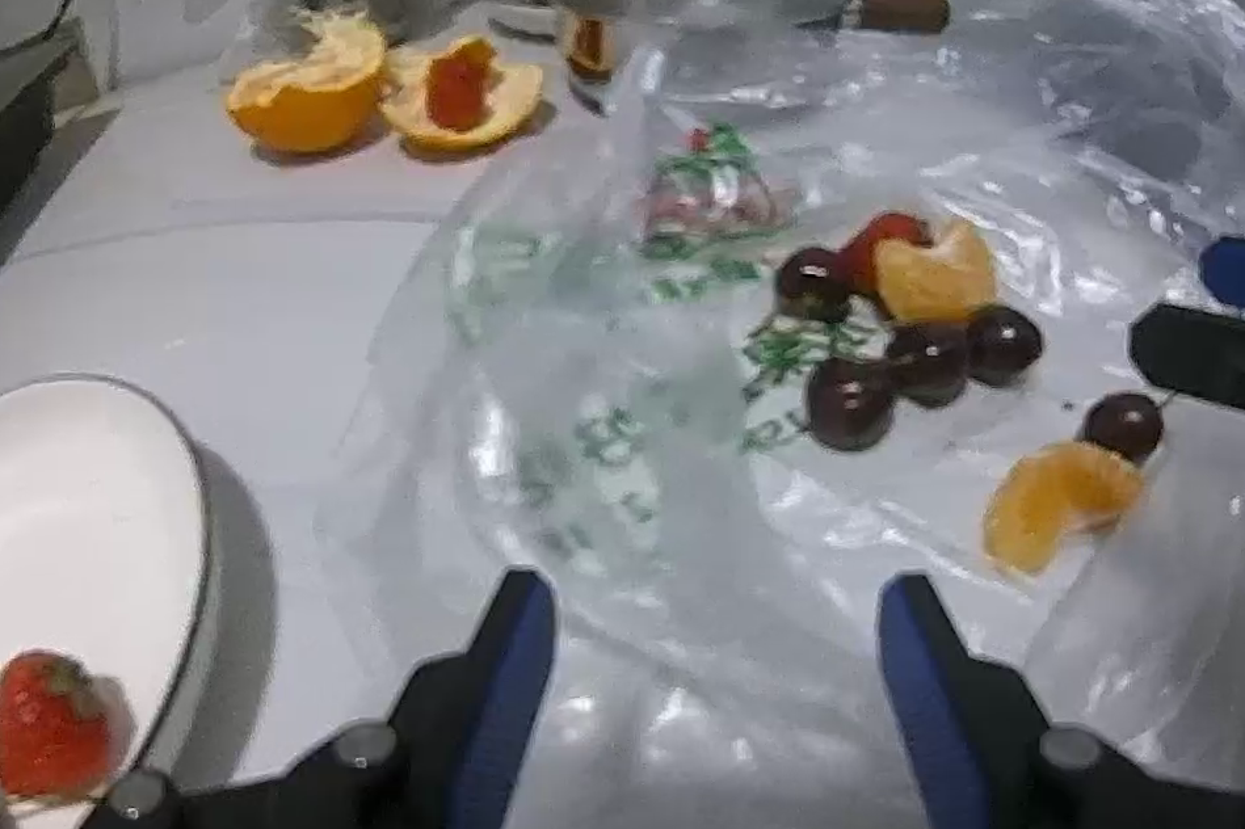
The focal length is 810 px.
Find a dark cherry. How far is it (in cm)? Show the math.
Location: (850, 402)
Edge pixels: (850, 360), (850, 450)
Span in the image = 450 - 360 = 90 px
Actual span ~ 2.7 cm
Distance from the camera = focal length * actual span / span in the image = 810 * 2.7 / 90 = 24.3 cm
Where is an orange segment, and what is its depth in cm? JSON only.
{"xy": [1069, 484], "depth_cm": 21.5}
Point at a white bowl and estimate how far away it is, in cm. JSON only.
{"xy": [49, 520], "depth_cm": 19.7}
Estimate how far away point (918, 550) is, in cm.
21.6
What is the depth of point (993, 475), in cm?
23.8
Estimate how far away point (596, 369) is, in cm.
24.8
